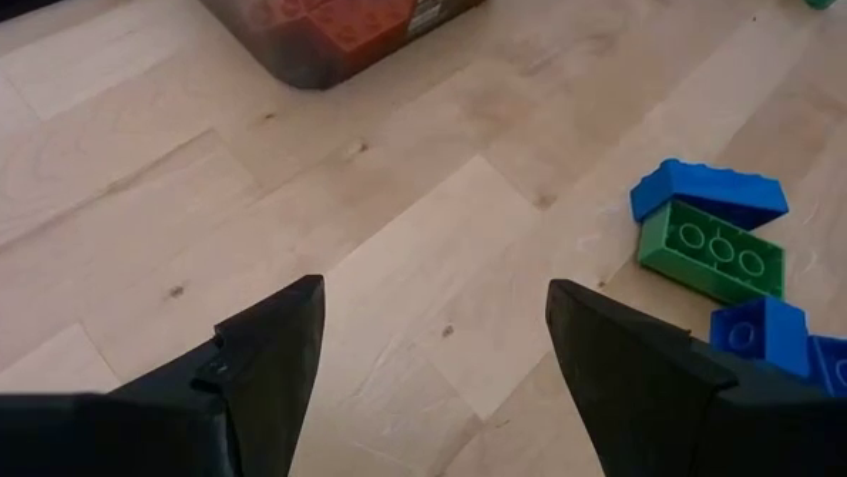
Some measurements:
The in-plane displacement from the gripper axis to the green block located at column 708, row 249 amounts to 0.147 m to the right and 0.034 m down.
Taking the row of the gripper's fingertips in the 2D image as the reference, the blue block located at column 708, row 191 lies above it.
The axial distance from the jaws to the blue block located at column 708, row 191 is 0.129 m.
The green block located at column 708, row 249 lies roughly 0.191 m from the fingertips.
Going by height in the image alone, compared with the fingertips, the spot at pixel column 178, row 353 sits lower.
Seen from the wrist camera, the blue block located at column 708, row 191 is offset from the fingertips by 0.149 m to the right.
